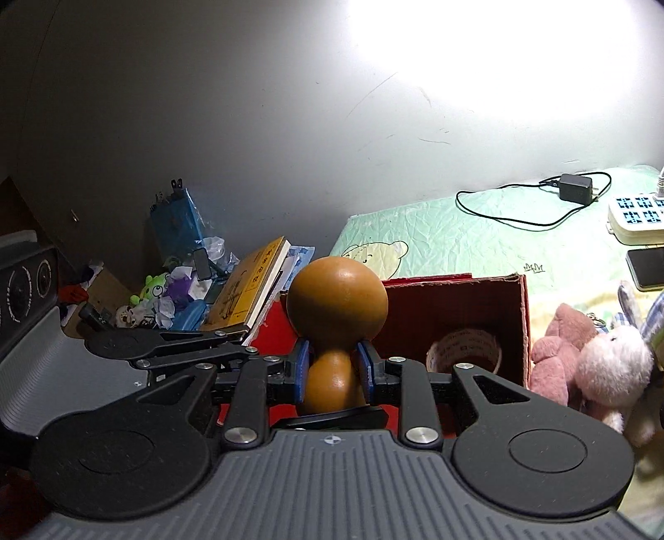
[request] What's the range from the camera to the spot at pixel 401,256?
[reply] 21.8 inches
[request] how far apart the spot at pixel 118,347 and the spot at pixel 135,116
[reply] 35.3 inches
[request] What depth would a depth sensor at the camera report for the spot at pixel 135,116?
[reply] 27.7 inches
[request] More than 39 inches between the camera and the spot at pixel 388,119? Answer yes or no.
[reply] no
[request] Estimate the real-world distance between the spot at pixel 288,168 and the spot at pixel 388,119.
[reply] 10.5 inches
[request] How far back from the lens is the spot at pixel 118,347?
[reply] 5.1 inches
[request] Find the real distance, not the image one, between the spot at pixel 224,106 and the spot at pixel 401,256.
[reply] 20.8 inches
